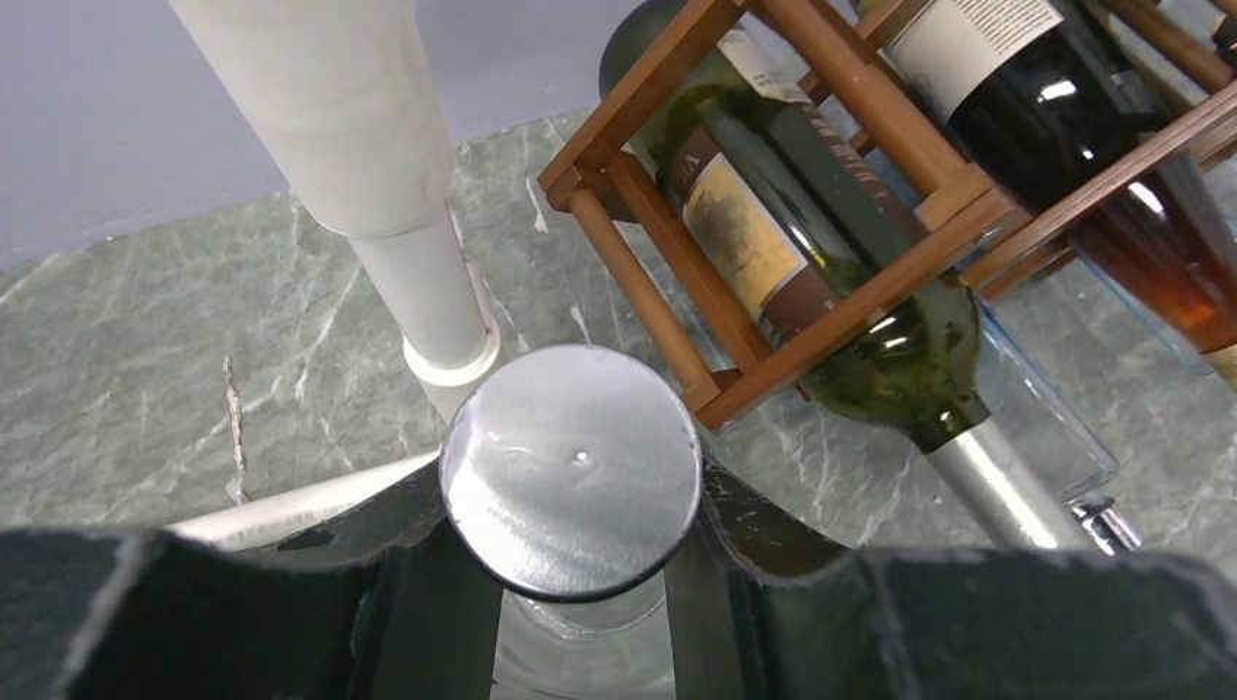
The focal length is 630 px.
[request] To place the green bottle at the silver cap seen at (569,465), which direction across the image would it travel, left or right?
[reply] left
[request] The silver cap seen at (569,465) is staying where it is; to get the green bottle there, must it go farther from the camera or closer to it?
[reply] closer
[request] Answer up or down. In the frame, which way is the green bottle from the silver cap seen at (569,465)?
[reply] up
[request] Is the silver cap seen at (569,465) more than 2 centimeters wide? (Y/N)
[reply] Y
